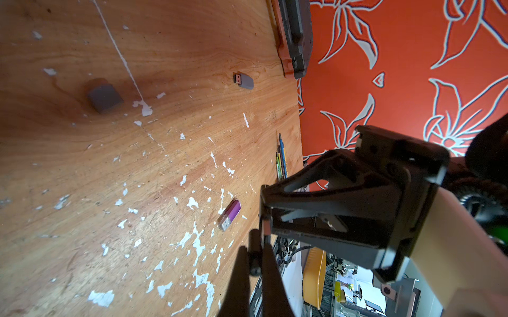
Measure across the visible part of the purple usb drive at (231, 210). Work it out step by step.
True size ~ 4.8 cm
Edge pixels: (220, 228), (238, 200)
Apparent size = sqrt((238 - 220)**2 + (228 - 200)**2) = 33 px
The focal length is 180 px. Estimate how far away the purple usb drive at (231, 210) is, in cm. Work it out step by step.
Depth = focal length * true size / apparent size = 180 * 4.8 / 33 = 26.2 cm
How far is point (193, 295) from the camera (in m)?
0.209
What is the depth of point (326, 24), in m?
0.593
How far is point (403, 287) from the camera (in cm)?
65.0
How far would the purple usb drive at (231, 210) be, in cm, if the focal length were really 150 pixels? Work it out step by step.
Depth = focal length * true size / apparent size = 150 * 4.8 / 33 = 21.8 cm
